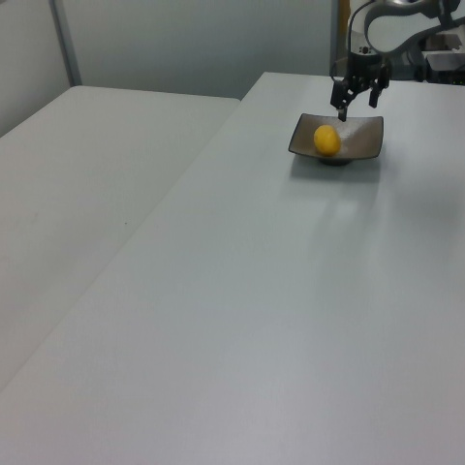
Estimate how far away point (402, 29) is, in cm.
105.8
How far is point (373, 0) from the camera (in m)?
1.149
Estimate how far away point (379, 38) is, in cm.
108.6
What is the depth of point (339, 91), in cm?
129.6
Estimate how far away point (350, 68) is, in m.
1.282
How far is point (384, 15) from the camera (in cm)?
106.6
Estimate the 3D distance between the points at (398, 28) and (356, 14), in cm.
15.2
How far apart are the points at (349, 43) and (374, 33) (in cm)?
15.8
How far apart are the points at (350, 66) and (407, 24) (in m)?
0.236
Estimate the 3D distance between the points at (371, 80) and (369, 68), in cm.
5.5
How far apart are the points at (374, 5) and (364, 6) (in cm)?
1.9
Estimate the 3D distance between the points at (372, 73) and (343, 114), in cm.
11.8
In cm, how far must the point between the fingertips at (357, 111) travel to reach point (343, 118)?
5.1
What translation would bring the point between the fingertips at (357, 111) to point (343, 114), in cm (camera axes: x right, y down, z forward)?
-4.1, 1.4, -3.4
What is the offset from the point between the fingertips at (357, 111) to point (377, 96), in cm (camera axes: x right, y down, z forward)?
4.2, -3.3, -1.4
